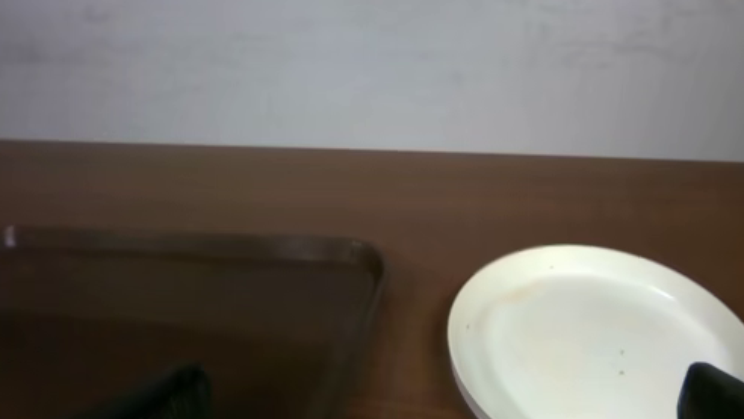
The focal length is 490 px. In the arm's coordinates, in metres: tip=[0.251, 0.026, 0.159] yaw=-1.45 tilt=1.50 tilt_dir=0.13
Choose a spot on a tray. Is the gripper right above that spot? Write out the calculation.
Tray: pixel (99, 306)
Spot straight below the gripper: below the image
Error right in the image ≈ -0.276 m
Error up in the image ≈ 0.226 m
Image right, in the arm's axes = (cos(yaw), sin(yaw)) = (cos(-1.45), sin(-1.45)) = (0.121, -0.993)
Image up, in the arm's axes = (-sin(yaw), cos(yaw)) = (0.993, 0.121)
Move = error right · image right + error up · image up = -0.276 · (0.121, -0.993) + 0.226 · (0.993, 0.121) = (0.191, 0.301) m
New position = tip + move = (0.251, 0.026) + (0.191, 0.301) = (0.442, 0.327) m
Length of the move = √(0.191² + 0.301²) = 0.356 m
Lined up (within 0.02 m)? 0.356 ≥ 0.02, so no
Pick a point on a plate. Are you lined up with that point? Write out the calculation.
Plate: pixel (582, 328)
Spot straight below the gripper: below the image
Error right in the image ≈ 0.091 m
Error up in the image ≈ 0.192 m
Image right, in the arm's axes = (cos(yaw), sin(yaw)) = (cos(-1.45), sin(-1.45)) = (0.121, -0.993)
Image up, in the arm's axes = (-sin(yaw), cos(yaw)) = (0.993, 0.121)
Move = error right · image right + error up · image up = 0.091 · (0.121, -0.993) + 0.192 · (0.993, 0.121) = (0.202, -0.067) m
New position = tip + move = (0.251, 0.026) + (0.202, -0.067) = (0.453, -0.041) m
Length of the move = √(0.202² + (-0.067)²) = 0.213 m
Lined up (within 0.02 m)? 0.213 ≥ 0.02, so no
